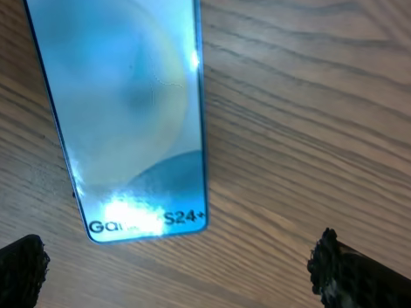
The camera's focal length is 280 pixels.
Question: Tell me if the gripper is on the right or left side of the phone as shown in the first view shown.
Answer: right

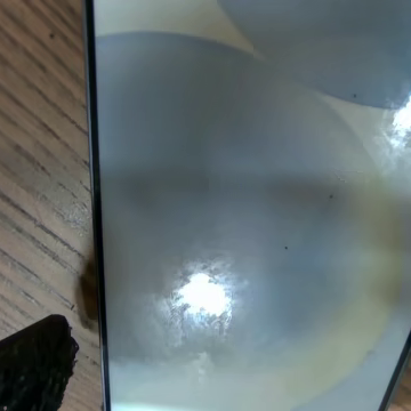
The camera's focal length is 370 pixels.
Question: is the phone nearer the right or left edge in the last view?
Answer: right

